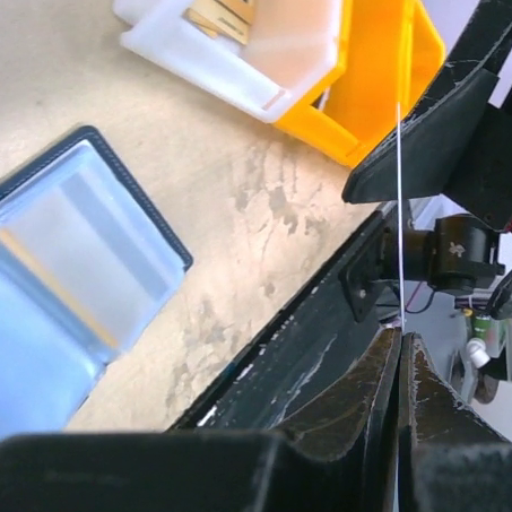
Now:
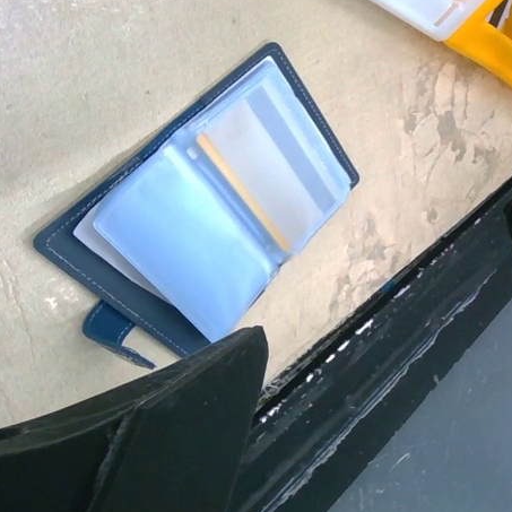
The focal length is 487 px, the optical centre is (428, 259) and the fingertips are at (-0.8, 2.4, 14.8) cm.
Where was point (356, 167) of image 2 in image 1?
[189, 249]
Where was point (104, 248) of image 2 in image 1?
out of view
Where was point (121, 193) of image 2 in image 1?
out of view
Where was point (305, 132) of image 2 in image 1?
[131, 219]
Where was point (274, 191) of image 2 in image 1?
[96, 284]
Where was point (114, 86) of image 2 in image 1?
out of view
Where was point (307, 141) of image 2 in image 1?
[135, 228]
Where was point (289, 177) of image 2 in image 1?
[115, 267]
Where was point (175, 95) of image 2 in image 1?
out of view
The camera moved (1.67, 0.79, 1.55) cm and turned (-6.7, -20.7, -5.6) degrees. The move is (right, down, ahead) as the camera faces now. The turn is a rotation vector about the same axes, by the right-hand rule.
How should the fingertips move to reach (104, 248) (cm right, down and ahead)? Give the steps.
Match in image 1: out of view, so can't triangulate
Depth ≈ 21.5 cm
Right of the camera ≈ -14.5 cm
Down from the camera ≈ -0.5 cm
From the fingertips = (right, down, depth) − fingertips = (-14.5, -0.5, 21.5) − (-0.8, 2.4, 14.8) = (-13.7, -2.9, 6.7) cm
Would closing now pinch that exact spot? no
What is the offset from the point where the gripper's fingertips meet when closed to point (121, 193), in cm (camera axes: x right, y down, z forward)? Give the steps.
Match in image 1: out of view, so can't triangulate
Depth ≈ 21.6 cm
Right of the camera ≈ -13.8 cm
Down from the camera ≈ -3.0 cm
From the fingertips = (right, down, depth) − fingertips = (-13.8, -3.0, 21.6) − (-0.8, 2.4, 14.8) = (-13.0, -5.4, 6.8) cm
Would closing now pinch that exact spot? no
